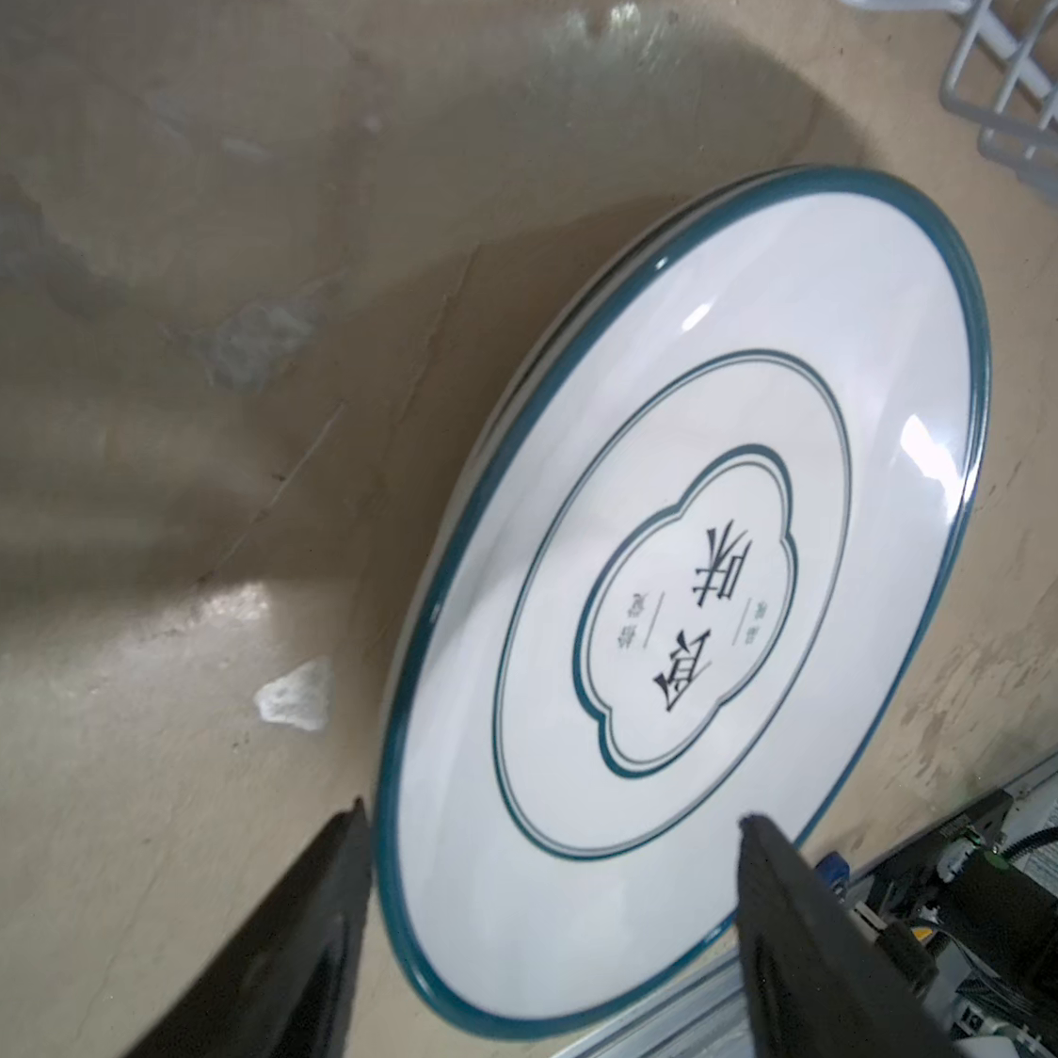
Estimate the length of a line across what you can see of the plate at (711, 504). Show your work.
Actual size ≈ 20.0 cm
Edges: (462, 1026), (876, 173)
Size in the image = √((876 - 462)² + (1026 - 173)²) = 948 px
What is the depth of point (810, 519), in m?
0.19
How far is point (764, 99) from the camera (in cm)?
15.0
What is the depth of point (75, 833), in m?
0.12
